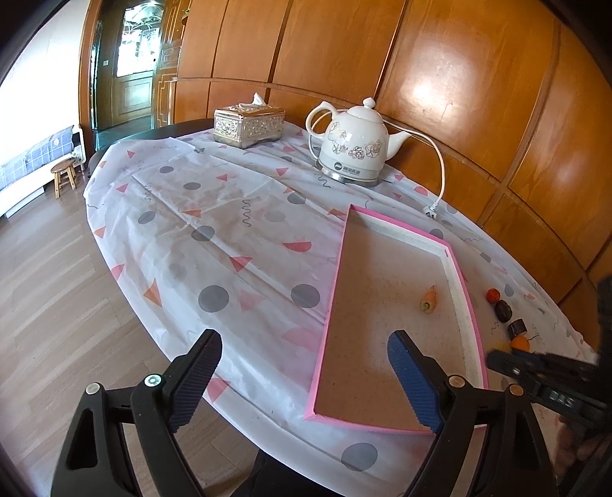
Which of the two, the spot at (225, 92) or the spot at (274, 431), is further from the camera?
The spot at (225, 92)
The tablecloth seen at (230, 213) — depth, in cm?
32.1 centimeters
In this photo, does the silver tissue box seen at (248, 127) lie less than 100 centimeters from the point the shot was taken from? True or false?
True
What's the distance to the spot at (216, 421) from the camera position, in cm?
58.9 centimeters
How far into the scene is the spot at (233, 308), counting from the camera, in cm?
21.7 centimeters
